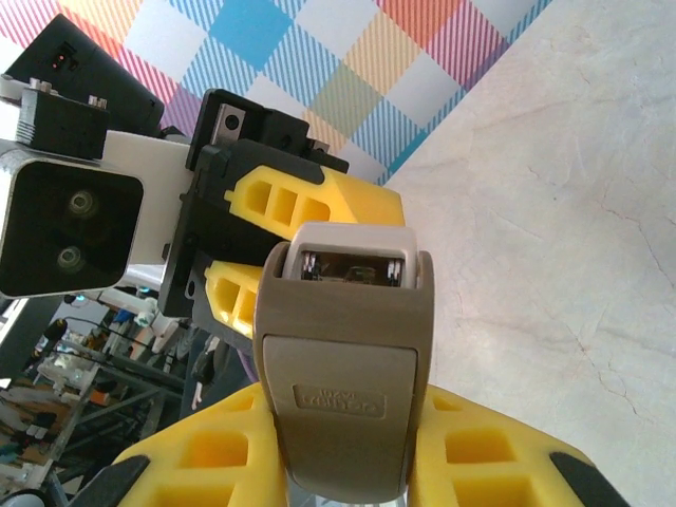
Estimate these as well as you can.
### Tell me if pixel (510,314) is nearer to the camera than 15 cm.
No

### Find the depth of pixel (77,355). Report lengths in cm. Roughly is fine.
Approximately 281 cm

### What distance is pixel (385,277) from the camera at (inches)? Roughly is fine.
Approximately 3 in

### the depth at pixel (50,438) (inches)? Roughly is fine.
Approximately 98 in

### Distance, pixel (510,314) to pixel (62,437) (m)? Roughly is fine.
Approximately 2.99 m

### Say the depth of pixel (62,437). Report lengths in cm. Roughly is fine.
Approximately 250 cm

